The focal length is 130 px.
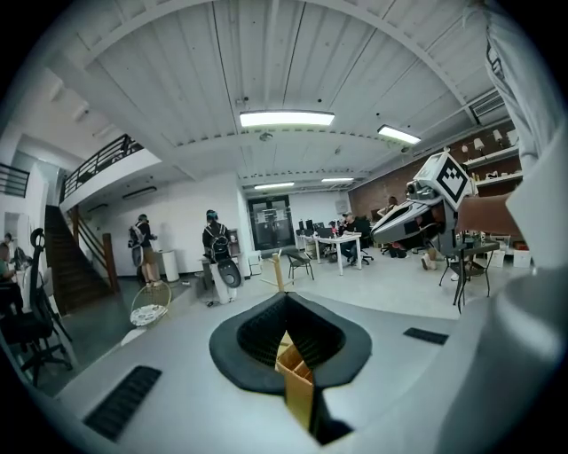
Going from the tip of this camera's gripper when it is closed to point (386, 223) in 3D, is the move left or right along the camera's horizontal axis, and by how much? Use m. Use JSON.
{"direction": "right", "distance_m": 0.169}

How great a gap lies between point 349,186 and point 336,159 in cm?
210.5

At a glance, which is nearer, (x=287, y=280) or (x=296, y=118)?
(x=296, y=118)

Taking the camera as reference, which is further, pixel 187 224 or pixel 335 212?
pixel 335 212

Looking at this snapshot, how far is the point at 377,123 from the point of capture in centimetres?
191.4

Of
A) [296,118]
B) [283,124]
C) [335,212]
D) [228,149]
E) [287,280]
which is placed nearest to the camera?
[296,118]

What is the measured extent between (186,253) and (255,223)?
241.1cm

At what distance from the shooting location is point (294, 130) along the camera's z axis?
85.43 inches

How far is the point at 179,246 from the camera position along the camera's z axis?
2.89 meters

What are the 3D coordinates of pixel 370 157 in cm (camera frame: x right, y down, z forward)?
(260.6, -208.7, 337.0)

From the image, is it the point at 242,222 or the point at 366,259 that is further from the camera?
the point at 242,222

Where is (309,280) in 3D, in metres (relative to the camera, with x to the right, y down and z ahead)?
(0.526, 1.141, 2.662)

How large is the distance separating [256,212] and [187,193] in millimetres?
2334

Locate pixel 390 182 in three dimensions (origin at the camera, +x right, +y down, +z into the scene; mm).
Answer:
(3727, -1545, 3825)

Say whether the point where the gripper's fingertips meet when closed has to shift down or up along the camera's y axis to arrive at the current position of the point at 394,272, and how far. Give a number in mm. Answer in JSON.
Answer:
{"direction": "down", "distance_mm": 845}

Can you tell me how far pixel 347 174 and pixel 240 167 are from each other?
3.75 metres

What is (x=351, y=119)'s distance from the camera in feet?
6.15

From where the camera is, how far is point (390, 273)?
211.1cm

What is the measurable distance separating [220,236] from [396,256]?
4038 mm

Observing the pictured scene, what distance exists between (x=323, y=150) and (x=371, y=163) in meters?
2.19

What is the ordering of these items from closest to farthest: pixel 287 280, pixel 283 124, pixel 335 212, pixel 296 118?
pixel 296 118
pixel 283 124
pixel 287 280
pixel 335 212

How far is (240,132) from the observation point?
6.549ft

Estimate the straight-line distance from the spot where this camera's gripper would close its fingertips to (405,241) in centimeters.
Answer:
21.4

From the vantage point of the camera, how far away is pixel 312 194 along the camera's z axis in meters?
4.90

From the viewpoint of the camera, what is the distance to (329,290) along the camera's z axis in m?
2.10

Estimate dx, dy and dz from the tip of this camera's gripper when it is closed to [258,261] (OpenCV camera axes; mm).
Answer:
(-702, 901, 3446)

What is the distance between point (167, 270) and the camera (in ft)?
7.98
